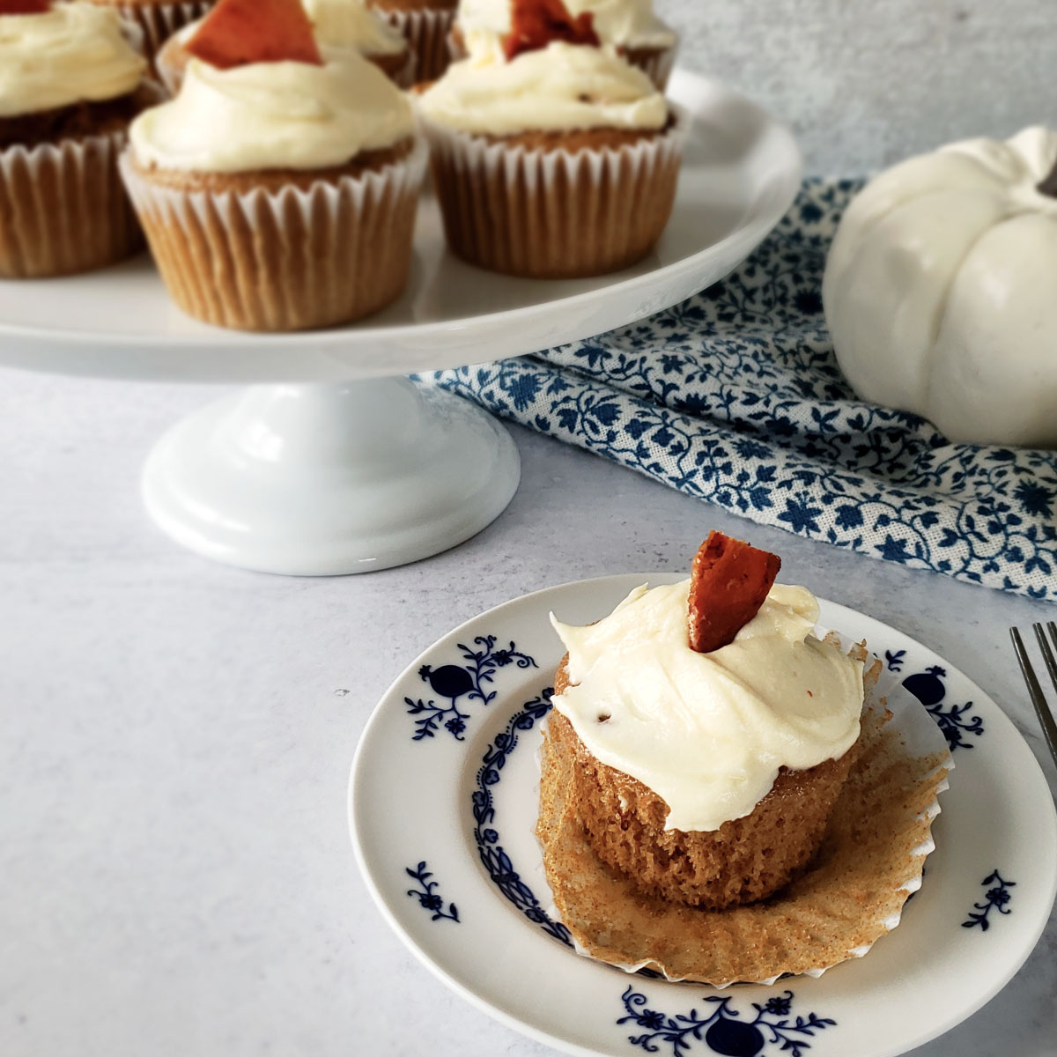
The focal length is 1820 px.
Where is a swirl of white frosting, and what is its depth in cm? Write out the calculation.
Position in the image: (709, 701)
Edges: (557, 697), (860, 709)
Apparent span = √((860 - 557)² + (709 - 697)²) = 303 px
Actual span ≈ 6.5 cm
Distance from the camera = focal length × actual span / apparent span = 1820 × 6.5 / 303 = 39.0 cm
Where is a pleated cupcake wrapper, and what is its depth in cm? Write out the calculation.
Position in the image: (797, 908)
Edges: (585, 956), (946, 787)
Apparent span = √((946 - 585)² + (956 - 787)²) = 399 px
Actual span ≈ 8.5 cm
Distance from the camera = focal length × actual span / apparent span = 1820 × 8.5 / 399 = 38.8 cm
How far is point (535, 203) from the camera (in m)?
0.530
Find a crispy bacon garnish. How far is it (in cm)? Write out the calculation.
Position in the image: (726, 590)
Edges: (699, 652), (746, 543)
Apparent span = √((746 - 699)² + (652 - 543)²) = 119 px
Actual span ≈ 2.6 cm
Distance from the camera = focal length × actual span / apparent span = 1820 × 2.6 / 119 = 39.8 cm
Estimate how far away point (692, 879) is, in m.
0.396
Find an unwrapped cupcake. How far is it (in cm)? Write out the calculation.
Position in the image: (728, 783)
Edges: (664, 587), (791, 971)
Apparent span = √((791 - 664)² + (971 - 587)²) = 404 px
Actual span ≈ 8.7 cm
Distance from the camera = focal length × actual span / apparent span = 1820 × 8.7 / 404 = 39.2 cm
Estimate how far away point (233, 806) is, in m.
0.440
